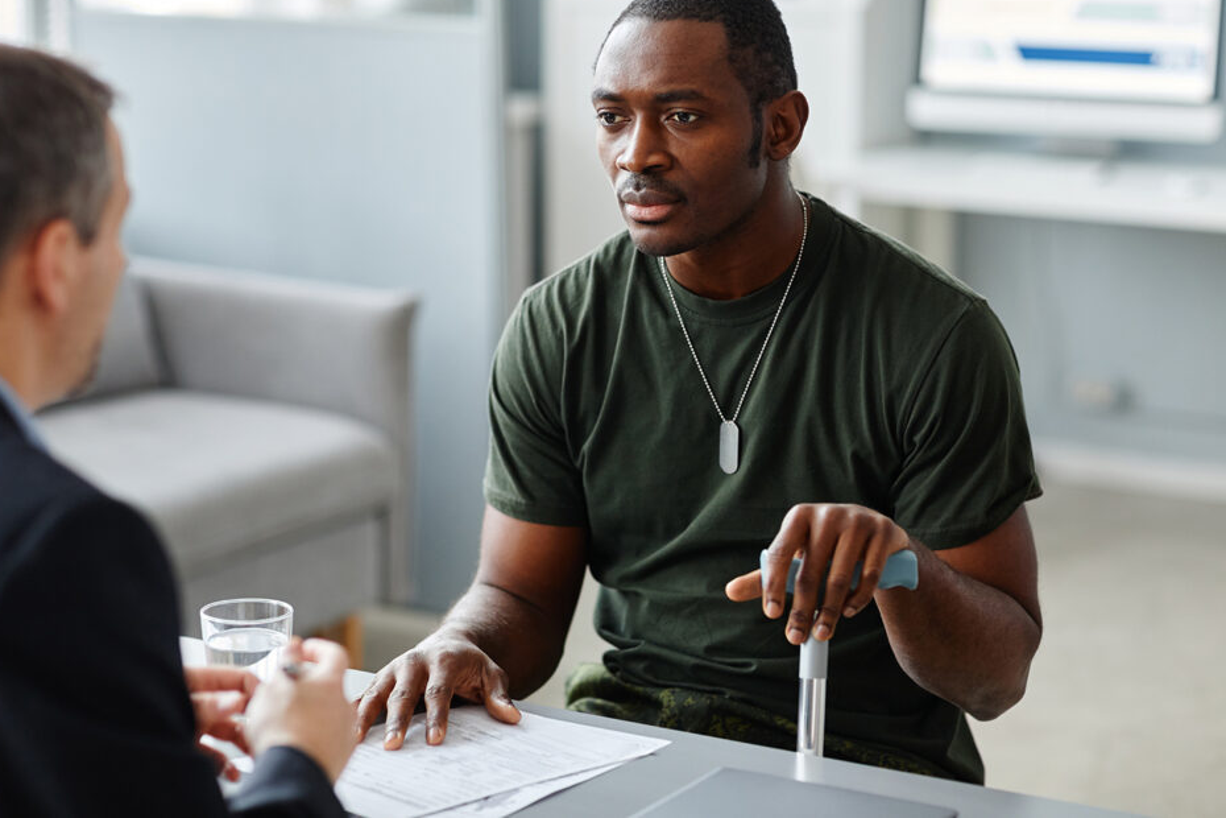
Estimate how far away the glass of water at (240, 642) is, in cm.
330.1
